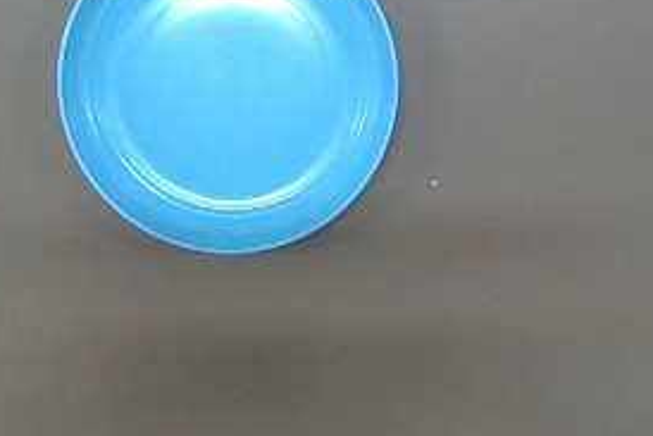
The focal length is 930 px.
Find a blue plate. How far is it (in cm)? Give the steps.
Location: (229, 79)
Edges: (58, 83), (399, 83)
Size in pixels = 399 - 58 = 341 px
Physical size ≈ 19.8 cm
Depth = focal length · physical size / size in pixels = 930 · 19.8 / 341 = 54.0 cm
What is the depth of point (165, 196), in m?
0.56
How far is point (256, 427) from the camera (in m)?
0.59
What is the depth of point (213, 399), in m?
0.59
